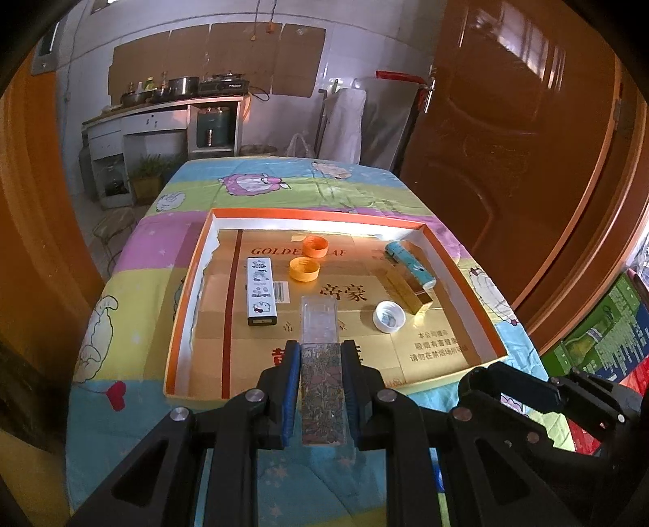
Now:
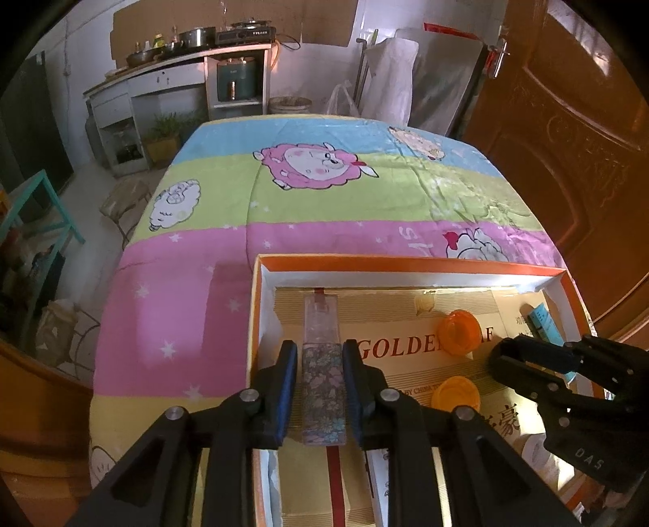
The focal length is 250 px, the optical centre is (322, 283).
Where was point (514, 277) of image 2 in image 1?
[365, 226]
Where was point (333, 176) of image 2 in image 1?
[262, 189]
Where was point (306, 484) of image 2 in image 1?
[215, 299]
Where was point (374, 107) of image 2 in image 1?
[328, 152]
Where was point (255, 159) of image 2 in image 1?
[218, 182]
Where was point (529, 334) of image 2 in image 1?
[384, 258]
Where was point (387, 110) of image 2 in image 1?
[339, 153]
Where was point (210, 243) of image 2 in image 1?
[189, 216]
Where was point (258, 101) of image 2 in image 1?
[231, 149]
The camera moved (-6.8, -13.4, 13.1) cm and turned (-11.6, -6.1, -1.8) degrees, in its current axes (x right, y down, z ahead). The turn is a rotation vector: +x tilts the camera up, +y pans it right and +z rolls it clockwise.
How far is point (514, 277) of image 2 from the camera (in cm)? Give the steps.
In image 1: (365, 226)
Lens distortion: too large to triangulate
Estimated depth ≈ 16.8 cm
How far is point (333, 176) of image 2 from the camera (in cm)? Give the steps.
In image 1: (262, 189)
Lens distortion: too large to triangulate
Estimated depth ≈ 23.9 cm
